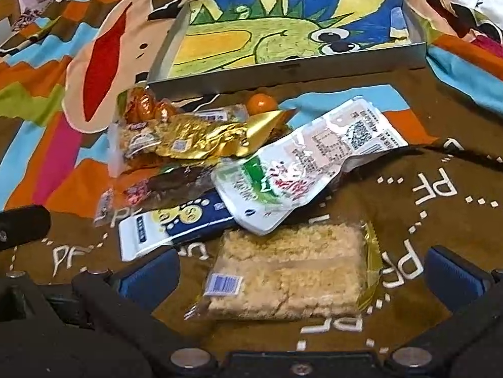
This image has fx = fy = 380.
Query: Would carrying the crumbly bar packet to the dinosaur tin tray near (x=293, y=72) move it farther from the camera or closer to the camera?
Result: farther
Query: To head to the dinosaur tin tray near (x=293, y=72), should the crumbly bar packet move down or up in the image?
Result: up
